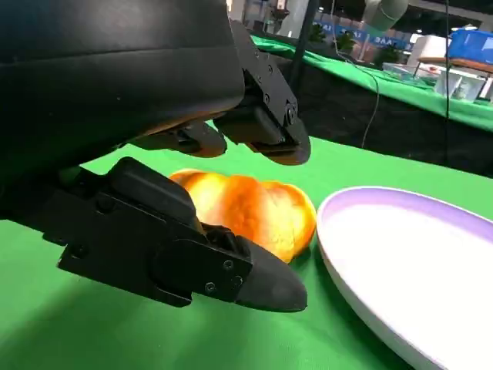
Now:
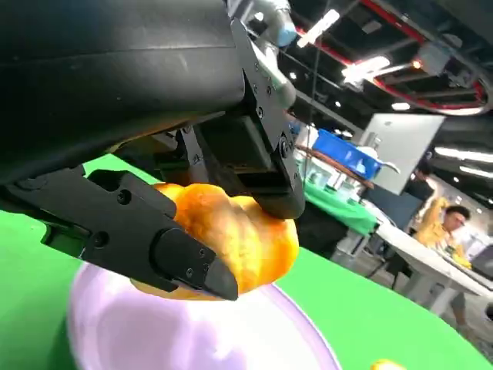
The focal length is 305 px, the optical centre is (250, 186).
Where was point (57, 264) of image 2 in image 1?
hidden
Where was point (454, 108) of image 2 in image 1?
out of view
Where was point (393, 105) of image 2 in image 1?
out of view
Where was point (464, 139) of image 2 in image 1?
out of view
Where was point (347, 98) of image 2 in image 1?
out of view
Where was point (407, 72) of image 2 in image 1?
out of view
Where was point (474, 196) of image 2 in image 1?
out of view
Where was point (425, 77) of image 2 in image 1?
out of view
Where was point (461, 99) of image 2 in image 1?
out of view
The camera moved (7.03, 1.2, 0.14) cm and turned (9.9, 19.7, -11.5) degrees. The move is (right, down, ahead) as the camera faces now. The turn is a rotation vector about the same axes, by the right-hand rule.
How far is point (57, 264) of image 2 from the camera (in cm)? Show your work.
Match in image 1: hidden, so can't triangulate
Depth by eye ≈ 20.9 cm
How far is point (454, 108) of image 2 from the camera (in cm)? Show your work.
Match in image 1: out of view, so can't triangulate
Depth by eye ≈ 499.2 cm
